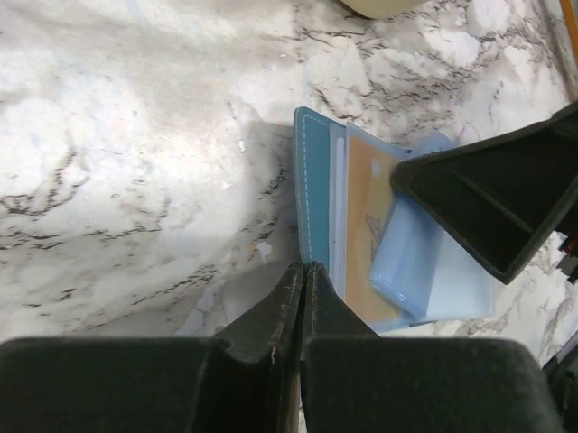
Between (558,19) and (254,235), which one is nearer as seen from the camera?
(254,235)

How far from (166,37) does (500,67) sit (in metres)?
0.280

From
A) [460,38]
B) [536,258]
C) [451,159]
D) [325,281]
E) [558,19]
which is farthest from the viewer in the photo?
[558,19]

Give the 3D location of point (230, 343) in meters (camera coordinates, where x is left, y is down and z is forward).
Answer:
(0.011, 0.024, 0.075)

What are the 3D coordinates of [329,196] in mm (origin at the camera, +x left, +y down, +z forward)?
(-17, -8, 158)

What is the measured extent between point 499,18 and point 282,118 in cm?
25.4

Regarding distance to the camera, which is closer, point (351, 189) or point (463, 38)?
point (351, 189)

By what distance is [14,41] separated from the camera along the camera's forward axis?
117mm

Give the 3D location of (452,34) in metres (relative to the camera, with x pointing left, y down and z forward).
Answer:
(-0.114, -0.126, 0.262)

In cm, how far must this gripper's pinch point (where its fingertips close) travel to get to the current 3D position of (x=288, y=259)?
2.7

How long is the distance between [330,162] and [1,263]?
112 mm

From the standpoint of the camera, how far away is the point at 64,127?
0.123 metres

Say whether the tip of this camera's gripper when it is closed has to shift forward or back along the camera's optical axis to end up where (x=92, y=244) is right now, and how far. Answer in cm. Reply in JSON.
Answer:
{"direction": "back", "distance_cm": 2.1}

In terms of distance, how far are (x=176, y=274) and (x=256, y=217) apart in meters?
0.040

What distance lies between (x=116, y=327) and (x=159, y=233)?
34mm

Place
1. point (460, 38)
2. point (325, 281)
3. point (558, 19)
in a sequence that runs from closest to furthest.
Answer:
1. point (325, 281)
2. point (460, 38)
3. point (558, 19)

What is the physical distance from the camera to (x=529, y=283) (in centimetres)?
34.6

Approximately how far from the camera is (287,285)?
11.5cm

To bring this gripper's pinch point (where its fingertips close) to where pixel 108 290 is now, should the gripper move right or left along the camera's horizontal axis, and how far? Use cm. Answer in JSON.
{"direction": "left", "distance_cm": 6.5}

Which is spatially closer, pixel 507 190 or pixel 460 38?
pixel 507 190

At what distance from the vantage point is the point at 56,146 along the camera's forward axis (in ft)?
0.402

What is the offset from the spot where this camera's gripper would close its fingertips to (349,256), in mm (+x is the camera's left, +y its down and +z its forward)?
(-19, -3, 16)

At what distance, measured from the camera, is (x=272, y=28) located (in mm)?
170

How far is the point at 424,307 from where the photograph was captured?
0.647ft

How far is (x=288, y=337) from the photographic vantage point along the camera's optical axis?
78 millimetres

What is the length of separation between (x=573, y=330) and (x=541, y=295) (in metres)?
0.125

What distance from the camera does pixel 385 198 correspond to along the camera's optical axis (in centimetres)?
18.7
